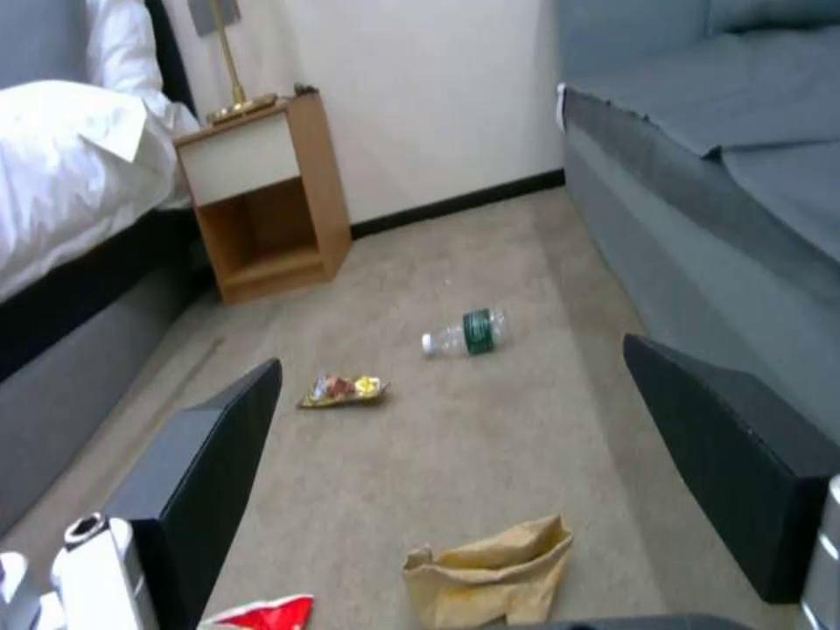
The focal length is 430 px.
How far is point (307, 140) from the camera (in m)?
1.39
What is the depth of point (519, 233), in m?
1.33
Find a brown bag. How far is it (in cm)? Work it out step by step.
Pixel: (489, 574)
Edge pixels: (411, 603), (567, 562)
Apparent size = sqrt((567 - 411)^2 + (603 - 562)^2) = 161 px
Real size: about 17.2 cm
Depth = focal length * real size / apparent size = 430 * 17.2 / 161 = 45.9 cm
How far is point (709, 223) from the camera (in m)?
0.44
